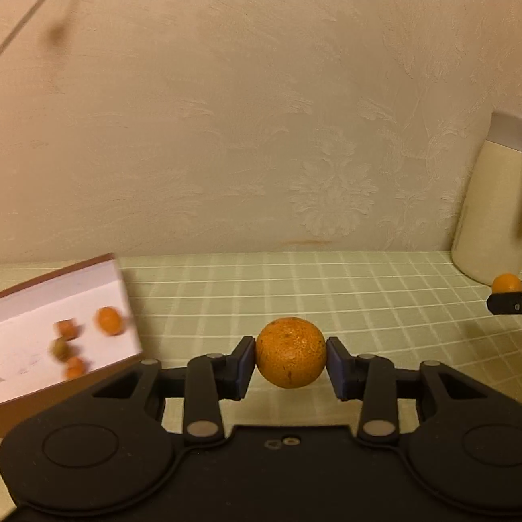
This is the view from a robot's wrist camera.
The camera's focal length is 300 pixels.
Can you estimate how wide the orange fruit located at (291, 347) actually is in mm?
=> 32 mm
Please tell me the depth of the orange fruit located at (291, 347) as seen from the camera. I need it in mm.
=> 130 mm
